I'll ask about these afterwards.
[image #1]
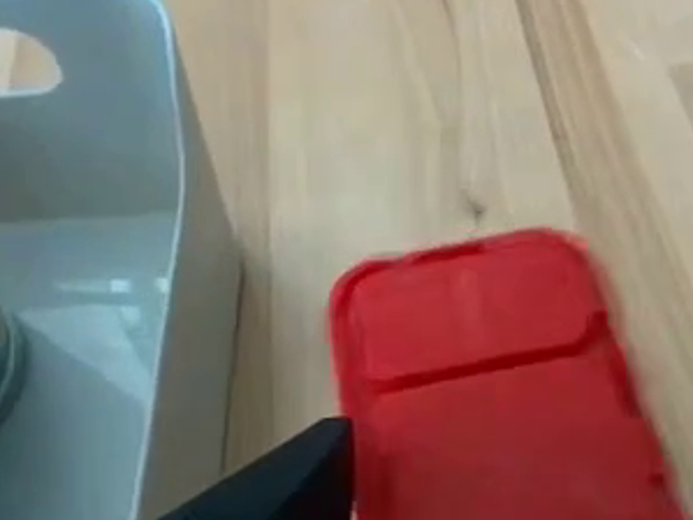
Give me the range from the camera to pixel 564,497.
~10.1 cm

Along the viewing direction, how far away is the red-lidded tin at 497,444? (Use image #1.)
~10.7 cm

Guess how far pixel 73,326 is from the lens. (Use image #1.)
~22.8 cm

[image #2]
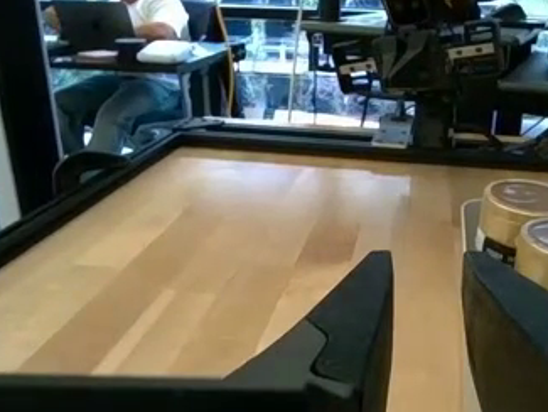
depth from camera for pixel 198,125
~84.7 cm

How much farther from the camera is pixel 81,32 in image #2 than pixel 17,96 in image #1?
220.0 cm

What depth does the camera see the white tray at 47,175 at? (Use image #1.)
~23.4 cm

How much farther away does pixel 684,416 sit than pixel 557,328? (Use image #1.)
~7.2 cm

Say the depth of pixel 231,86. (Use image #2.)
~261.3 cm

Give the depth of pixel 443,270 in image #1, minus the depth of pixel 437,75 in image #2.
-40.7 cm

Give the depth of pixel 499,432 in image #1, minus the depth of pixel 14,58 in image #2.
-124.9 cm

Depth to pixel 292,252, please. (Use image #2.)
~51.3 cm

